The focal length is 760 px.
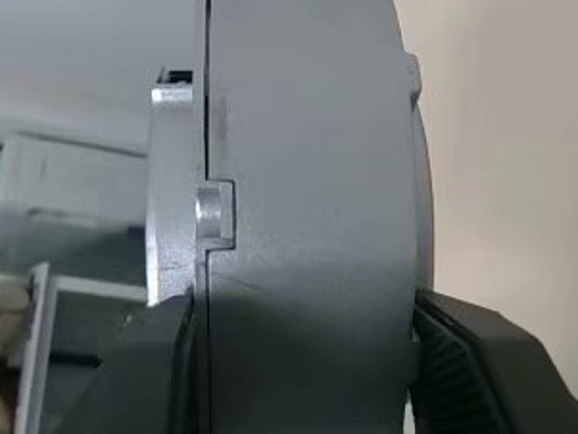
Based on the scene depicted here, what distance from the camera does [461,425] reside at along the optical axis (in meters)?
0.08

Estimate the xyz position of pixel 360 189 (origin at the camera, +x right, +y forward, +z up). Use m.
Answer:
(0.008, 0.093, 0.003)

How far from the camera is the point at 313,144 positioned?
94mm

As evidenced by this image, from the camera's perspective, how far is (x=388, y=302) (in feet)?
0.30

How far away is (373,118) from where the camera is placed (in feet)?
0.31

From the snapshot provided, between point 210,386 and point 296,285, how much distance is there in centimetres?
1.6

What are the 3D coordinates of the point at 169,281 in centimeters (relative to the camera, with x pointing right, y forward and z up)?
(-1.5, 9.5, -0.8)

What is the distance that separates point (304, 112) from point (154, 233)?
0.97 inches

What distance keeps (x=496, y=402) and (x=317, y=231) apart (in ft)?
0.10

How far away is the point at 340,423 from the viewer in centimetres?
9.5

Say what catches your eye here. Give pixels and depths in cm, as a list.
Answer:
- lid (175, 194): 9.8 cm

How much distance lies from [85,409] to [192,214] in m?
0.03

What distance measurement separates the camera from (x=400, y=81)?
0.322 feet

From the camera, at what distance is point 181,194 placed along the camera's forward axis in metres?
0.10

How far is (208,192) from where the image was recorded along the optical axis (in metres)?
0.09
